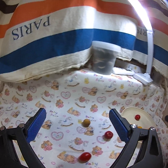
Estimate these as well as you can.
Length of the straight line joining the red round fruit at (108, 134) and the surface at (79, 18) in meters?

roughly 0.325 metres

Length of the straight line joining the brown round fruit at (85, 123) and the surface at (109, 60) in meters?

roughly 0.212 metres

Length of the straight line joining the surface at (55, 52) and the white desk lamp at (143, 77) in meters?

roughly 0.346 metres

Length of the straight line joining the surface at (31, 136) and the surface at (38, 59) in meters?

roughly 0.191 metres

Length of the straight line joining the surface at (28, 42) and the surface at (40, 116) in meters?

roughly 0.199 metres

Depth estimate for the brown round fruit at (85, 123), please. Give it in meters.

roughly 0.223 metres

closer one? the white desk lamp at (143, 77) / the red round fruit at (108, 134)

the red round fruit

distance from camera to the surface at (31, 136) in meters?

roughly 0.054 metres

